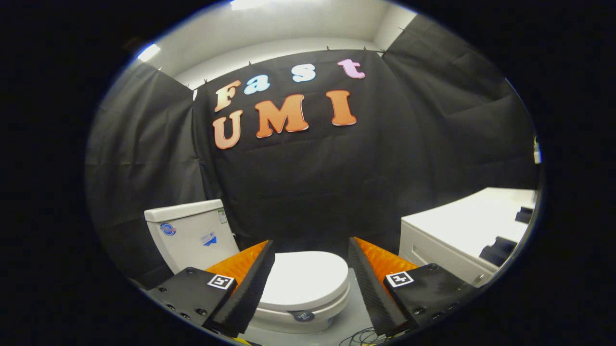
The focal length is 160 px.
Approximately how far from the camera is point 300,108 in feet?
3.423

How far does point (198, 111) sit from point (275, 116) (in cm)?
99.9

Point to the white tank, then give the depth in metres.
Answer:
(190, 235), 0.421 metres

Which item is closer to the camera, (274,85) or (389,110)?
(389,110)

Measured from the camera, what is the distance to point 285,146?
3.557 ft

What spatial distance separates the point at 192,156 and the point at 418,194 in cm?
193.5

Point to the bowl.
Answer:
(298,320)

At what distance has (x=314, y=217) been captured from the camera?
3.545ft

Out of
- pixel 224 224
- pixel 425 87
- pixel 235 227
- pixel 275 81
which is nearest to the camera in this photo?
pixel 224 224

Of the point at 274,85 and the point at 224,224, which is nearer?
the point at 224,224

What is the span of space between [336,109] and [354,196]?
28.02 inches

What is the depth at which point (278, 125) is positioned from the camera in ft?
3.541

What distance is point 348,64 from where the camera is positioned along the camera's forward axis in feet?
3.161

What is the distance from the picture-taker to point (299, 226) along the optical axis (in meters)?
1.114

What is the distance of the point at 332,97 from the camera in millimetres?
1004

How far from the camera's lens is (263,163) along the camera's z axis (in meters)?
1.124

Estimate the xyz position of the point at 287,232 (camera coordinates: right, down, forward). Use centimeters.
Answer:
(-19.2, 46.8, 114.3)

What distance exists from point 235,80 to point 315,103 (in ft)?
3.130

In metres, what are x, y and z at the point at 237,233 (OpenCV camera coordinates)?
(-0.728, 0.602, 1.316)
